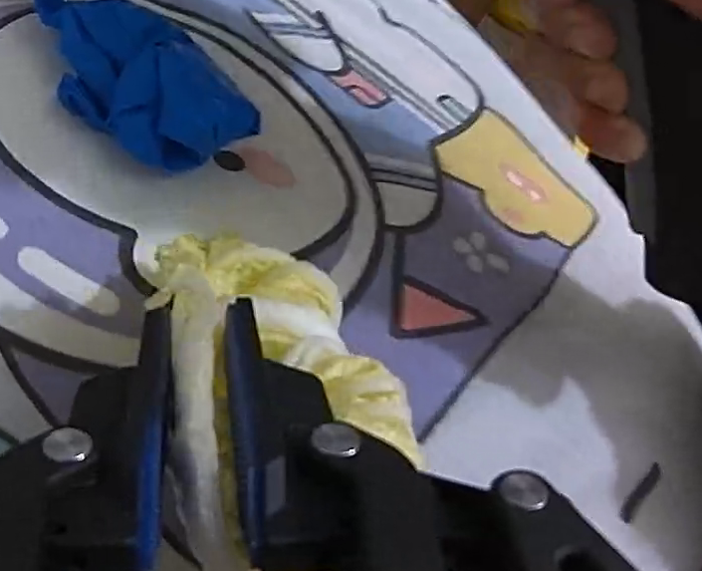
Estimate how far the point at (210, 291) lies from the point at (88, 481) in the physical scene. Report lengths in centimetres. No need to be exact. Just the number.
6
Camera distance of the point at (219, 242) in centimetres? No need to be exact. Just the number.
14
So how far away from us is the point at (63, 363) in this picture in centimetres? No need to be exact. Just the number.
13
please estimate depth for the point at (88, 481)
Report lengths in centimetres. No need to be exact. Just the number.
7
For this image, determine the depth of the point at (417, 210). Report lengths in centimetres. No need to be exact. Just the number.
22
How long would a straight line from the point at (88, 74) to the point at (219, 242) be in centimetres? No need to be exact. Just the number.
7
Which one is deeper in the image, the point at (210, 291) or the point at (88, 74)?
point at (88, 74)
